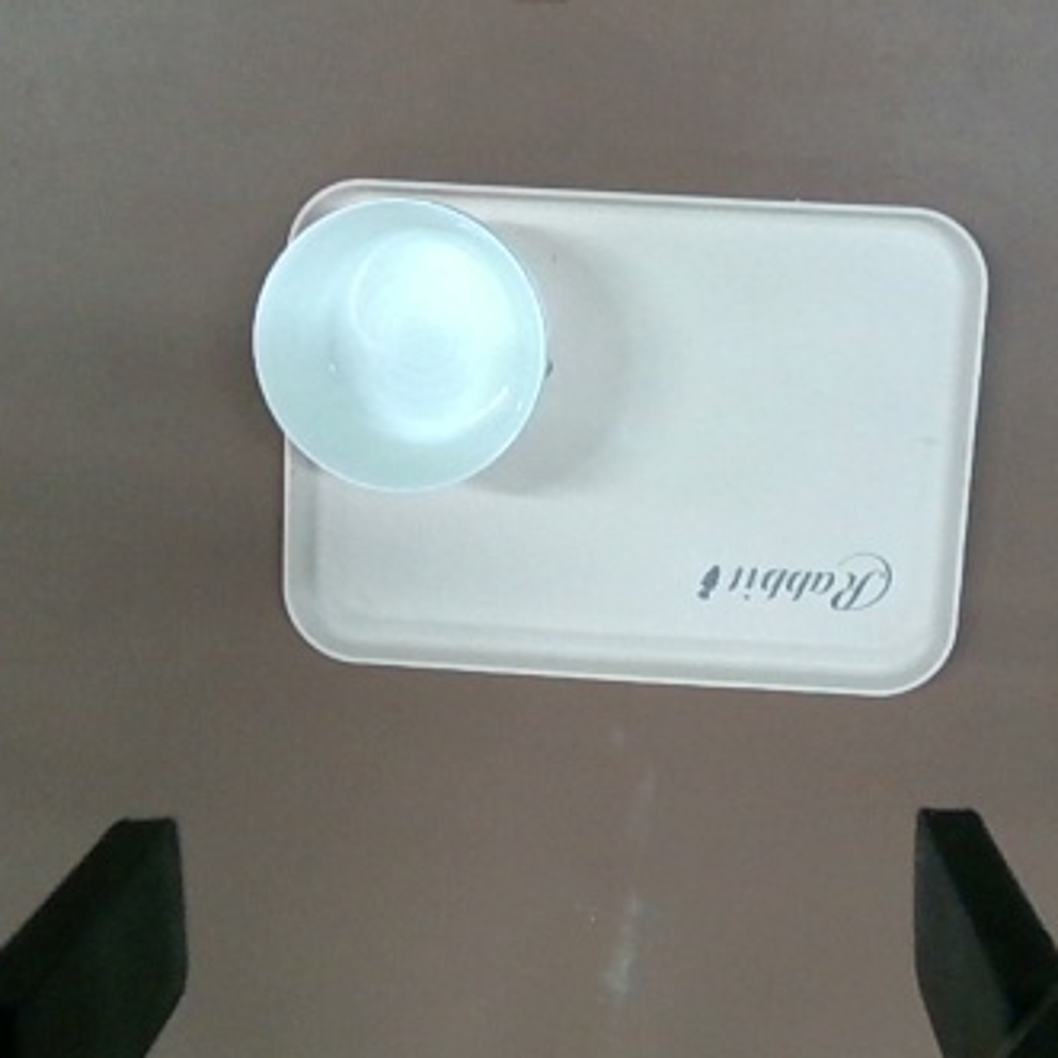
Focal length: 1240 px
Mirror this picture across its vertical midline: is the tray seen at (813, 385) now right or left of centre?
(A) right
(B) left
(B)
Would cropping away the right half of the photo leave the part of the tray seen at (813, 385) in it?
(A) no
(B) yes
(A)
